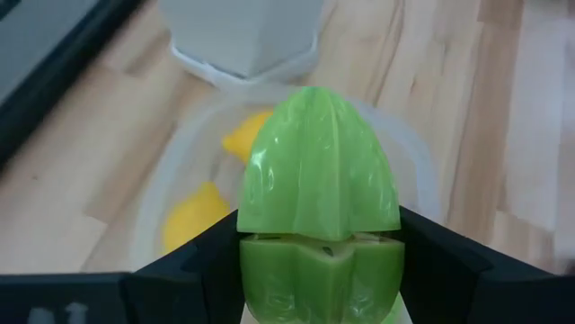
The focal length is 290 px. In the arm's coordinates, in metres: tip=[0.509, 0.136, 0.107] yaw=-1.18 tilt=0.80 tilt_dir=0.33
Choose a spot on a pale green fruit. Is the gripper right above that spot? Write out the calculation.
Pale green fruit: at (320, 207)
Spot straight below the gripper: (317, 215)
Offset right in the image ≈ -0.004 m
Offset up in the image ≈ -0.007 m, after correcting for the viewing angle (in raw pixels, the point is above the landing spot)
Image right, in the arm's axes = (cos(yaw), sin(yaw)) = (cos(-1.18), sin(-1.18)) = (0.381, -0.925)
Image up, in the arm's axes = (-sin(yaw), cos(yaw)) = (0.925, 0.381)
Move = offset right × image right + offset up × image up = -0.004 × (0.381, -0.925) + (-0.007) × (0.925, 0.381) = (-0.008, 0.001) m
Target = tip + move = (0.509, 0.136) + (-0.008, 0.001) = (0.501, 0.137) m
Length of the move = √((-0.008)² + 0.001²) = 0.008 m
Lined up (within 0.02 m)? 0.008 < 0.02, so yes
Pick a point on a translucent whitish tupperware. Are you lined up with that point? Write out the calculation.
Translucent whitish tupperware: at (418, 171)
Spot straight below the gripper: (317, 215)
Offset right in the image ≈ 0.075 m
Offset up in the image ≈ 0.046 m
Image right, in the arm's axes = (cos(yaw), sin(yaw)) = (cos(-1.18), sin(-1.18)) = (0.381, -0.925)
Image up, in the arm's axes = (-sin(yaw), cos(yaw)) = (0.925, 0.381)
Move = offset right × image right + offset up × image up = 0.075 × (0.381, -0.925) + 0.046 × (0.925, 0.381) = (0.071, -0.052) m
Target = tip + move = (0.509, 0.136) + (0.071, -0.052) = (0.580, 0.084) m
Length of the move = √(0.071² + (-0.052)²) = 0.088 m
Lined up (within 0.02 m)? 0.088 ≥ 0.02, so no
